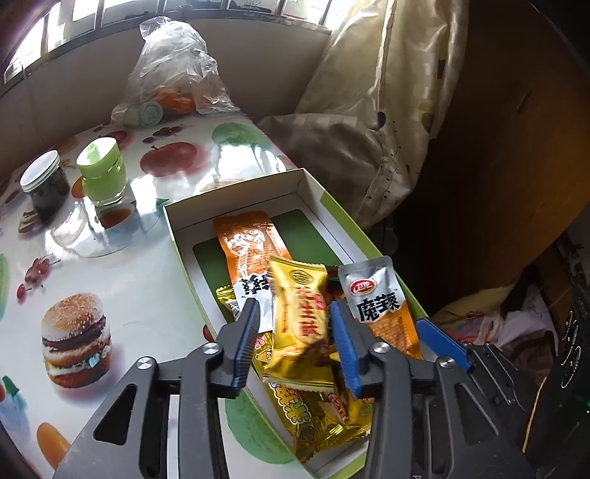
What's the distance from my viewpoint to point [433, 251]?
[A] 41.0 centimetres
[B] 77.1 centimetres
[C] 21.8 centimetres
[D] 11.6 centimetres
B
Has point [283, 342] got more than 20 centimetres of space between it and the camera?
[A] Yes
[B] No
B
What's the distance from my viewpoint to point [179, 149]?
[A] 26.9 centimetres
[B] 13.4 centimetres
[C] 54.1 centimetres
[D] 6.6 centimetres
A
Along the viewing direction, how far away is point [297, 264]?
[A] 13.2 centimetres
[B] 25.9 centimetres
A
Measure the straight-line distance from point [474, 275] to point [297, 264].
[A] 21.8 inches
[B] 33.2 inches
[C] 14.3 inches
B
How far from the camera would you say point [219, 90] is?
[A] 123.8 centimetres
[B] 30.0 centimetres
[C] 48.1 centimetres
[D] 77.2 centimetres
B
